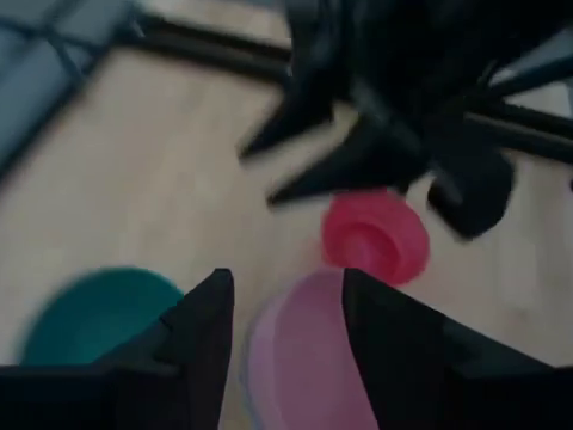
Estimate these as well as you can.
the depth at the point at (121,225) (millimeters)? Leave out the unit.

447

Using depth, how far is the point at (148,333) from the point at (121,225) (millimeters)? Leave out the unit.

418

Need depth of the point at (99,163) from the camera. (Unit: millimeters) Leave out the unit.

491

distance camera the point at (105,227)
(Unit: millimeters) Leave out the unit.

442

